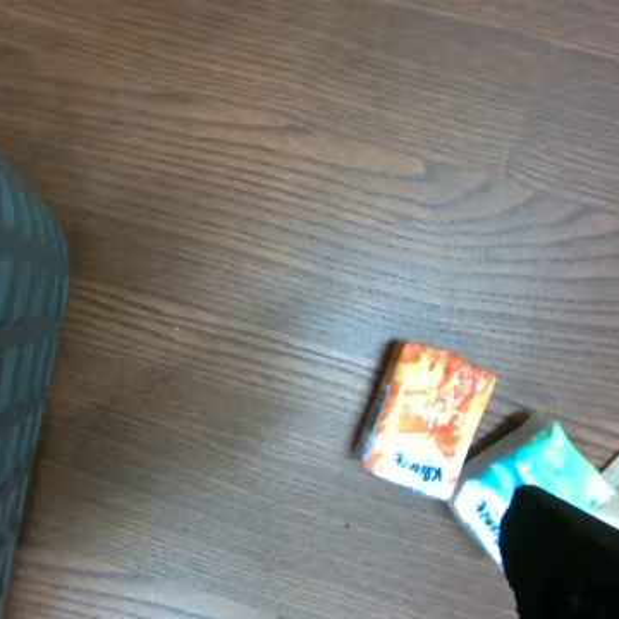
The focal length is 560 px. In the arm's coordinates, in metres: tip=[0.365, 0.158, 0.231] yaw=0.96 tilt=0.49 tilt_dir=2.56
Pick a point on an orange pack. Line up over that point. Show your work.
Orange pack: at (434, 389)
Where the gripper would land: (241, 382)
Offset right in the picture ≈ 0.105 m
Offset up in the picture ≈ -0.001 m
Picture right, in the arm's axes = (cos(yaw), sin(yaw)) = (cos(0.96), sin(0.96)) = (0.574, 0.819)
Picture up, in the arm's axes = (-sin(yaw), cos(yaw)) = (-0.819, 0.574)
Move = offset right × picture right + offset up × picture up = 0.105 × (0.574, 0.819) + (-0.001) × (-0.819, 0.574) = (0.061, 0.085) m
Target = tip + move = (0.365, 0.158) + (0.061, 0.085) = (0.426, 0.243) m
Length of the move = √(0.061² + 0.085²) = 0.105 m
Lined up before moving (within 0.02 m)? 0.105 ≥ 0.02, so no
